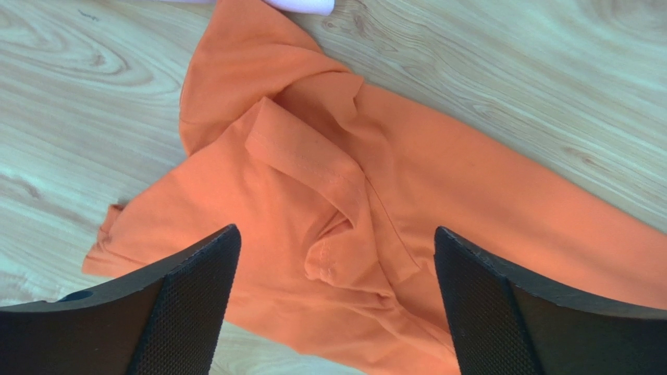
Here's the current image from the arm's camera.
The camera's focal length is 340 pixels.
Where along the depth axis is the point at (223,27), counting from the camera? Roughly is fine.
20 cm

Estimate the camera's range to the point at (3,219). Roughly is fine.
26 cm

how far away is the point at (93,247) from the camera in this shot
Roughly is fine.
26 cm

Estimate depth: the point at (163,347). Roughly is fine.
8 cm

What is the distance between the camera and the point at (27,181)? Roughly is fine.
25 cm

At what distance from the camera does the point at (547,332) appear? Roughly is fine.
7 cm

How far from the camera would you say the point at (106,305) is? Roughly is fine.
6 cm

